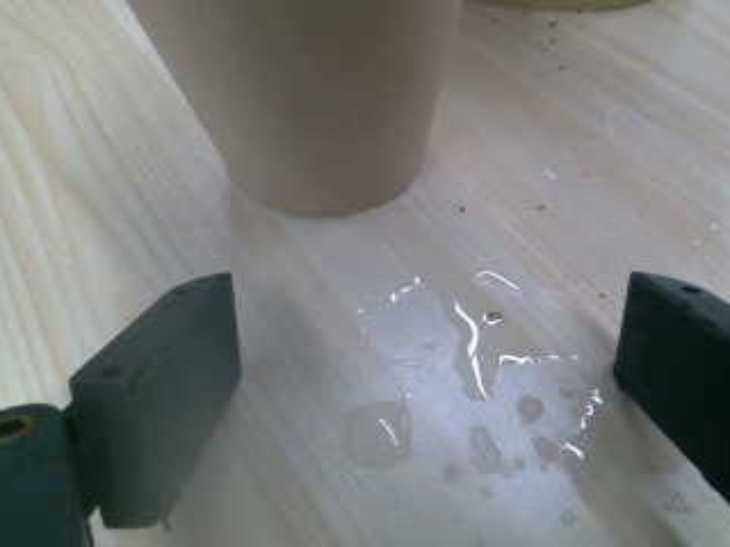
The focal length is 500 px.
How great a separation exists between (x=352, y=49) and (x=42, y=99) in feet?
0.382

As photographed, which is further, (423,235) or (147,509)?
(423,235)

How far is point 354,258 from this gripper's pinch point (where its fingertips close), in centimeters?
1.9

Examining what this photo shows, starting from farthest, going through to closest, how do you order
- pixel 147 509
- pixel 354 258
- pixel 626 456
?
pixel 354 258 > pixel 626 456 > pixel 147 509

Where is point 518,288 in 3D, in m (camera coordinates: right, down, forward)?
(0.035, 0.003, 0.110)

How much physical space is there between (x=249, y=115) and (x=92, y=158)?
0.068m

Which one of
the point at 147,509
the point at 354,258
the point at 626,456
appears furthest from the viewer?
the point at 354,258

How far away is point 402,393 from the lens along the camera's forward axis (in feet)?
0.328

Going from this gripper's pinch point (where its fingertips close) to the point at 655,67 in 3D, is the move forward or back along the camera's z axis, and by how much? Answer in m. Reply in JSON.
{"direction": "forward", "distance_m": 0.031}

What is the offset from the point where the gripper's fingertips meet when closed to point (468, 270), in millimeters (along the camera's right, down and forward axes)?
(10, -7, 1)

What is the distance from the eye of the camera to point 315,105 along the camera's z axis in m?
0.086

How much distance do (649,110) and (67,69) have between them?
0.561 feet

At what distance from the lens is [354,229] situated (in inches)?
4.71

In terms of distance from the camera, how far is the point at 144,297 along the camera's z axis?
0.113m

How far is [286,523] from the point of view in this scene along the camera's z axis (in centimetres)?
9.0

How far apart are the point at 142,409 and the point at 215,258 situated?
0.062m

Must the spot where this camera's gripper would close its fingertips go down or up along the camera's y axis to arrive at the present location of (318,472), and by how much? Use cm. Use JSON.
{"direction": "down", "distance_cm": 3.1}

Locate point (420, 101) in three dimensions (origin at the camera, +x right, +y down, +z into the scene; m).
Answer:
(0.011, -0.034, 0.098)

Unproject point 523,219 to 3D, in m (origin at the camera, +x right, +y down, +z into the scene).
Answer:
(0.039, -0.013, 0.119)

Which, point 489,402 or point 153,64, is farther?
point 153,64

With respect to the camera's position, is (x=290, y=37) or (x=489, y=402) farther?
(x=489, y=402)

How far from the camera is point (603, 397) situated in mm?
97

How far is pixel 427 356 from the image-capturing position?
103 mm

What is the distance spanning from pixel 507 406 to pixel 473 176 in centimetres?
5.9

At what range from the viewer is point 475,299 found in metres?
0.109

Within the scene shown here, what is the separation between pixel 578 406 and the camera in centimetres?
9.7

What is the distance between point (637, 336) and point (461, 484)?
0.135 ft
